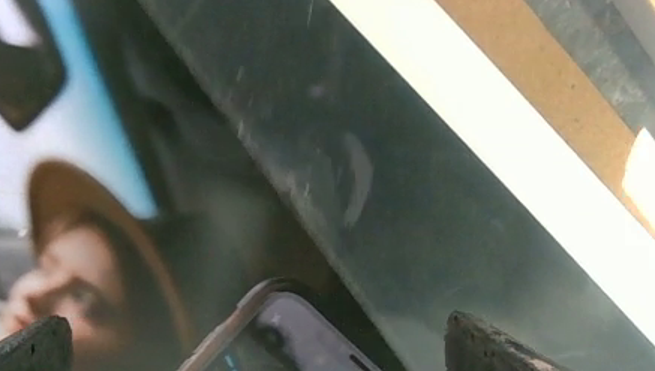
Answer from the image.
| range to the point at (224, 63) (inches) | 6.5 |
| measured depth of the point at (375, 313) (inches) | 7.0 |
| the point at (642, 96) distance from viewpoint (inches) | 6.4 |
| the point at (442, 295) camera range (inches) | 6.9 |
| distance camera to the point at (433, 0) (inches) | 6.2 |
